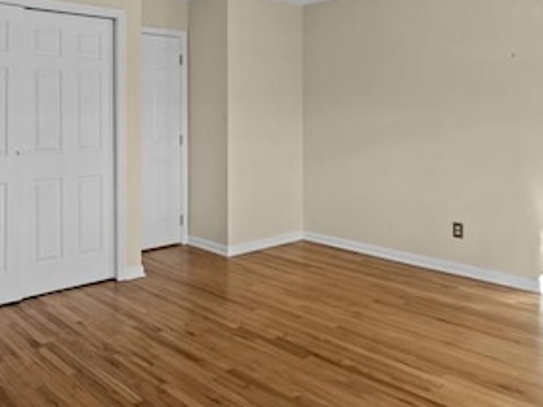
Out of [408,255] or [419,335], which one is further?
[408,255]

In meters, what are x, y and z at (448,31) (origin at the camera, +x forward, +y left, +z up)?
(4.42, -1.43, 1.42)

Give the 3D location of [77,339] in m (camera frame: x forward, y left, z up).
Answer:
(3.15, 1.12, -0.76)

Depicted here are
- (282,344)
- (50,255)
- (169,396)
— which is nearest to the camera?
(169,396)

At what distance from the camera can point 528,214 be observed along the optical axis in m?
4.23

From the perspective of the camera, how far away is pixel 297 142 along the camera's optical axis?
218 inches

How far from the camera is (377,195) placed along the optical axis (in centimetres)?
504

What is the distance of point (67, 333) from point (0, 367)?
0.48m

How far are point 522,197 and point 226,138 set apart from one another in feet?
7.82

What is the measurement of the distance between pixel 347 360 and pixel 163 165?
109 inches

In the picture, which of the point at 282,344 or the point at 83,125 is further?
the point at 83,125

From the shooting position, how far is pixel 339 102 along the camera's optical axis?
17.0 feet

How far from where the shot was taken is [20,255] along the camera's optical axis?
370 cm

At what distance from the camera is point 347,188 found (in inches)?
207

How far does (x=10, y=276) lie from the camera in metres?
3.66

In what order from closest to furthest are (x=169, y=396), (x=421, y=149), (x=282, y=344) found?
1. (x=169, y=396)
2. (x=282, y=344)
3. (x=421, y=149)

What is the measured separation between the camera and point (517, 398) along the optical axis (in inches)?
107

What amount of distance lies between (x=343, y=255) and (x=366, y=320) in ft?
5.13

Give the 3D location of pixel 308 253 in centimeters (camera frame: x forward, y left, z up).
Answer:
(518, -32, -43)

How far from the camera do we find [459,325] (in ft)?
11.7

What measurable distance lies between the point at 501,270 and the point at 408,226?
2.60 ft

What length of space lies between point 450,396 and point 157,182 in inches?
127

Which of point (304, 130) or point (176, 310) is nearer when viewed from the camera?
point (176, 310)
